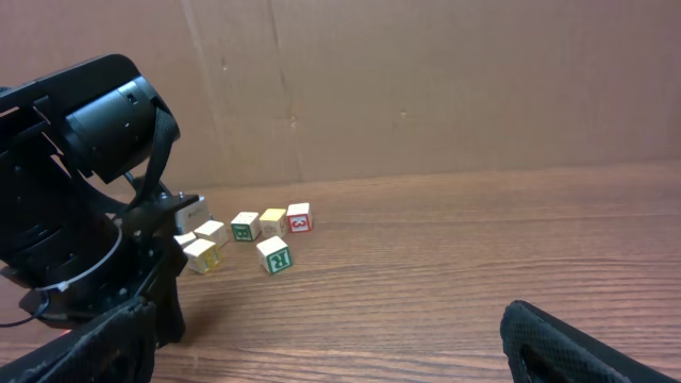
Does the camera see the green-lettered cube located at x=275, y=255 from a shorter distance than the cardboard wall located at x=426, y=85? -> yep
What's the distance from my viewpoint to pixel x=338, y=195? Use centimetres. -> about 58.0 centimetres
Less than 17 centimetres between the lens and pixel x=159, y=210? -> nope
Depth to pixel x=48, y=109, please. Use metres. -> about 0.192 metres
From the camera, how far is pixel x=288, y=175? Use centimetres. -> about 64.6 centimetres
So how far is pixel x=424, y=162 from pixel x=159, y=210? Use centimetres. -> about 44.2 centimetres
